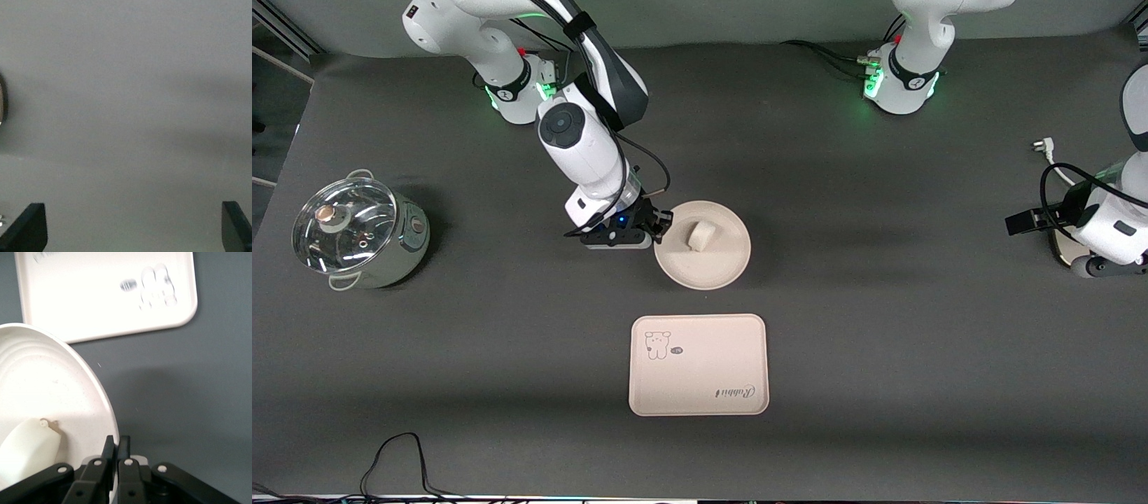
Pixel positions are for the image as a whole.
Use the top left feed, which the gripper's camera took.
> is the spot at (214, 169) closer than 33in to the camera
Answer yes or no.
yes
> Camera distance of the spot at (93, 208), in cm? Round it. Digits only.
62
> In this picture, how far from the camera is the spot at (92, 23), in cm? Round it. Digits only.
48
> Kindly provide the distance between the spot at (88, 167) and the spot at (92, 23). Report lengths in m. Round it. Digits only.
0.26
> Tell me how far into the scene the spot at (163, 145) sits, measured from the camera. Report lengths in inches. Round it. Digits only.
21
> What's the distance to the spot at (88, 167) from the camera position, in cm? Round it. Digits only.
58
